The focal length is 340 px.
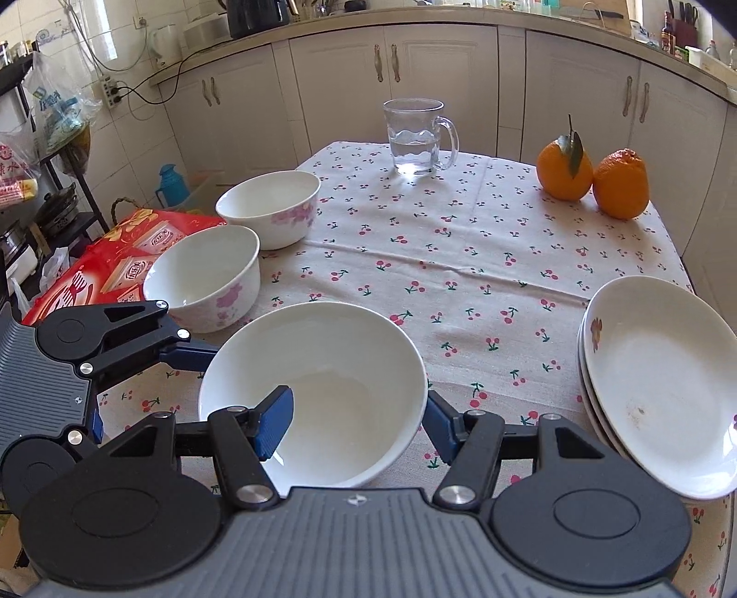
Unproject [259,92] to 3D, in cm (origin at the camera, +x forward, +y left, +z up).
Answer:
(117.2, 40.7, 93.6)

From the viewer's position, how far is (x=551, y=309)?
25.3cm

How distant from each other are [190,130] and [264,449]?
188.3cm

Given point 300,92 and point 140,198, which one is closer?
point 300,92

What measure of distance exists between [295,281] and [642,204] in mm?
423

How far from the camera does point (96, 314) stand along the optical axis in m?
0.15

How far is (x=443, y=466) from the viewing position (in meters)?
0.18

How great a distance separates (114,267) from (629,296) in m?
0.64

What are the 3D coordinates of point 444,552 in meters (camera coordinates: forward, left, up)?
(0.042, -0.013, -0.036)

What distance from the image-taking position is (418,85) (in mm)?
954

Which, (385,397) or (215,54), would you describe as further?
(215,54)

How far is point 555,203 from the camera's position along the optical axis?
366mm

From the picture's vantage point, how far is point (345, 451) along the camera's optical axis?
0.15m

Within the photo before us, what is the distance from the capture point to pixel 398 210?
373 mm

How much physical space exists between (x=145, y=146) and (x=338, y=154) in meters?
1.48

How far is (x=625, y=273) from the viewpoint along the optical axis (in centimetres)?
27.0

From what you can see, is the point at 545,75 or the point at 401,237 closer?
the point at 401,237

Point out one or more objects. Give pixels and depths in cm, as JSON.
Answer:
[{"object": "cherry-print tablecloth", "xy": [484, 276], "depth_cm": 28.6}, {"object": "plain white bowl", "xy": [323, 350], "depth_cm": 18.0}]
